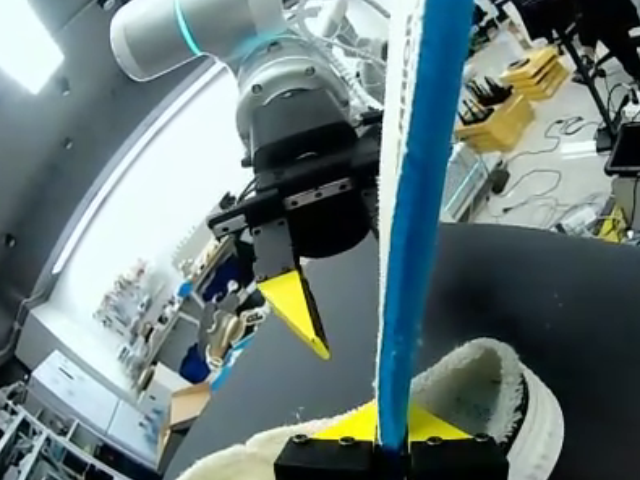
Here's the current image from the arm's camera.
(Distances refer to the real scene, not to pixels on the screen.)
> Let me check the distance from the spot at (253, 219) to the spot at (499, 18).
673.0 cm
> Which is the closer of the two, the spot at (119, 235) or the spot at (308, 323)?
the spot at (308, 323)
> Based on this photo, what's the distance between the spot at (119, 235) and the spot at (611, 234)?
508.5 cm
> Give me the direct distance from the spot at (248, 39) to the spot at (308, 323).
27.6 cm
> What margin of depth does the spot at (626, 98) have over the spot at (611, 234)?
22.9 cm
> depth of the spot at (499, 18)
461.6 cm
